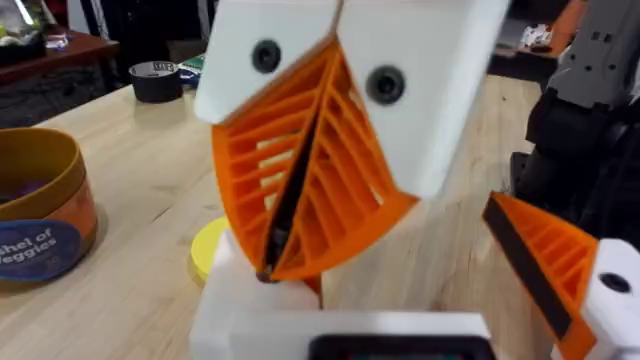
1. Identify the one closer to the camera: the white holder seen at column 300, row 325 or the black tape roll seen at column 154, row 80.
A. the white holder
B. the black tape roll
A
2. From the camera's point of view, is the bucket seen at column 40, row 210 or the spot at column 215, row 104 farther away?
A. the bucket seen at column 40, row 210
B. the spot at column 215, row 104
A
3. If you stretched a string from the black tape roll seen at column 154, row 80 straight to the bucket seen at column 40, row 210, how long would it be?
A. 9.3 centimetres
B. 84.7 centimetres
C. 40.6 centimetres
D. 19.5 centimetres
C
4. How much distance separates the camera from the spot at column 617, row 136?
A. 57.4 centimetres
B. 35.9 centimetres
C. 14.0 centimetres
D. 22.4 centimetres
B
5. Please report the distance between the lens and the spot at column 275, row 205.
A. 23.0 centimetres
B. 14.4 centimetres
B
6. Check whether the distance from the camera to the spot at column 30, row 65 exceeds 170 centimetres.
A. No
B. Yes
A
